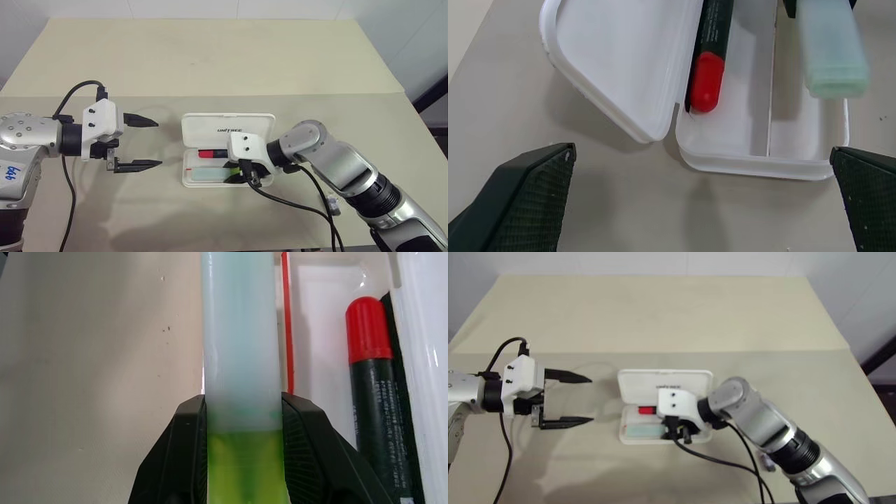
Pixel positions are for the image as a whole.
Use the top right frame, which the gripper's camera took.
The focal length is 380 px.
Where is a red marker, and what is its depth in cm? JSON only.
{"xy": [710, 32], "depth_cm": 21.9}
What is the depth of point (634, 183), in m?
0.200
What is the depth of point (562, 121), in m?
0.232
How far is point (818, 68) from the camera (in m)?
0.157
